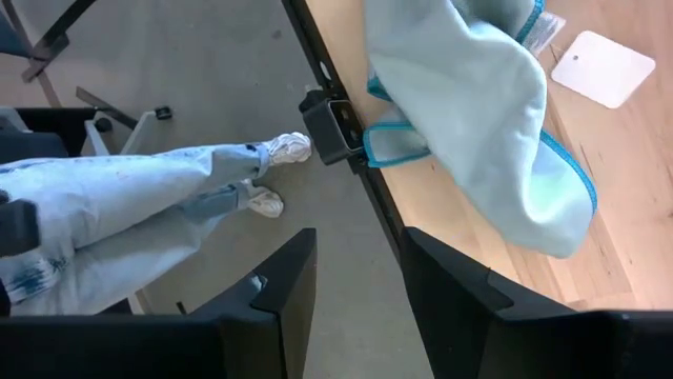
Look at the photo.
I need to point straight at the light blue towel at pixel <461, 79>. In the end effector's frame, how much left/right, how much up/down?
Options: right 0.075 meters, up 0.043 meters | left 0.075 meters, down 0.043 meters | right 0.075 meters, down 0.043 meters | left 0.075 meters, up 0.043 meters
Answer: right 0.075 meters, up 0.043 meters
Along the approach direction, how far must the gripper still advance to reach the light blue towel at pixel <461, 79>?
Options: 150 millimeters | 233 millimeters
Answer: 150 millimeters
